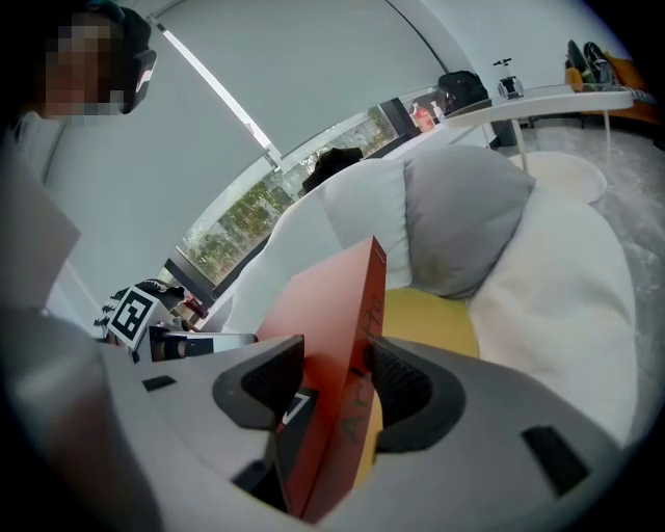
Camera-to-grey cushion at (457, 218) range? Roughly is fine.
It's roughly 8 inches from the lens.
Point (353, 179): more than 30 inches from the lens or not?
no
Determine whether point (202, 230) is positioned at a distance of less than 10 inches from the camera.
no
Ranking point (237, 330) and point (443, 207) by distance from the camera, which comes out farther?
Farther: point (237, 330)
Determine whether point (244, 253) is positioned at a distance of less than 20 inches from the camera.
no
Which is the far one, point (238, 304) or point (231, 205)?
That's point (231, 205).
